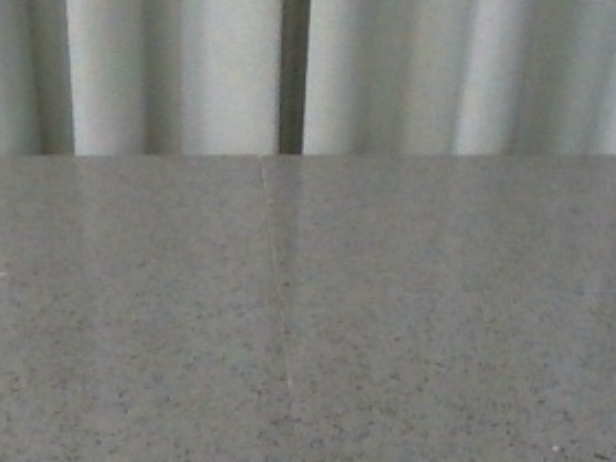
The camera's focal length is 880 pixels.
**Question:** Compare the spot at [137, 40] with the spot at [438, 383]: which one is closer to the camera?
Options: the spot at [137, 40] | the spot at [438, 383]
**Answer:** the spot at [438, 383]

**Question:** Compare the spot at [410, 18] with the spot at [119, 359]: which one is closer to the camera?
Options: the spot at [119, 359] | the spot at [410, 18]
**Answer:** the spot at [119, 359]

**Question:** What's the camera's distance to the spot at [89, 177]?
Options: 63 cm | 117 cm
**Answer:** 63 cm

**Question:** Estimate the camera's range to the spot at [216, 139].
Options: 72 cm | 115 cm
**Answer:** 72 cm

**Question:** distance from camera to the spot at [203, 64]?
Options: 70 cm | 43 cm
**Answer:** 70 cm

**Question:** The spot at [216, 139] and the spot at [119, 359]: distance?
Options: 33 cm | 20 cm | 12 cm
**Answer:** 33 cm

